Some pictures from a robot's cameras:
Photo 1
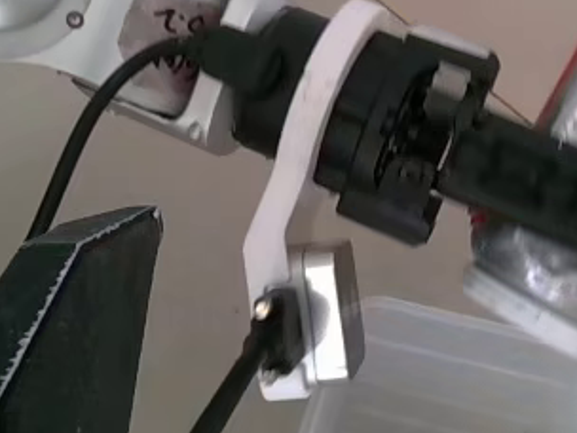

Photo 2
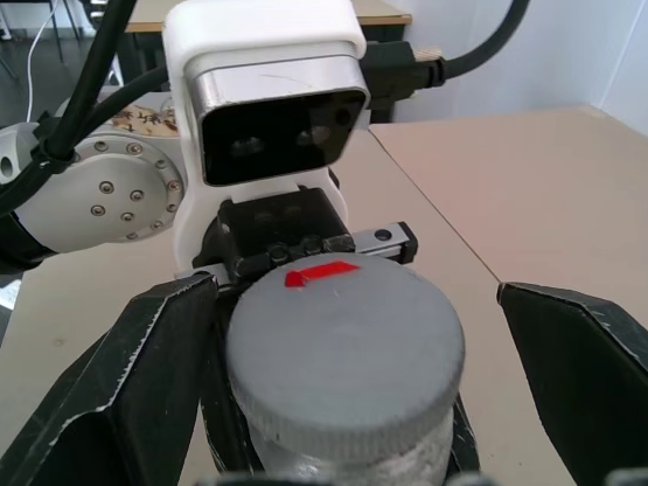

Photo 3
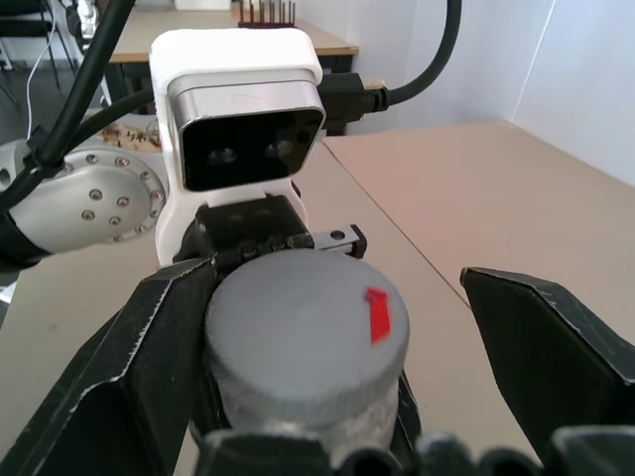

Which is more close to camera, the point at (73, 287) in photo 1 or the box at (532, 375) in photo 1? The point at (73, 287) in photo 1.
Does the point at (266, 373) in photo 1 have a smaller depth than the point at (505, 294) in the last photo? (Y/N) N.
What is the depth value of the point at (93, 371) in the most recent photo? 2.2 inches.
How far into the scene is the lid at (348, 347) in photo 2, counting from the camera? 3.3 inches.
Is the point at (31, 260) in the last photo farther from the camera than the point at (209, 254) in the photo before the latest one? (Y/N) Y.
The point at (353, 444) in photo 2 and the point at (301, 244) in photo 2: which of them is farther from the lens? The point at (301, 244) in photo 2.
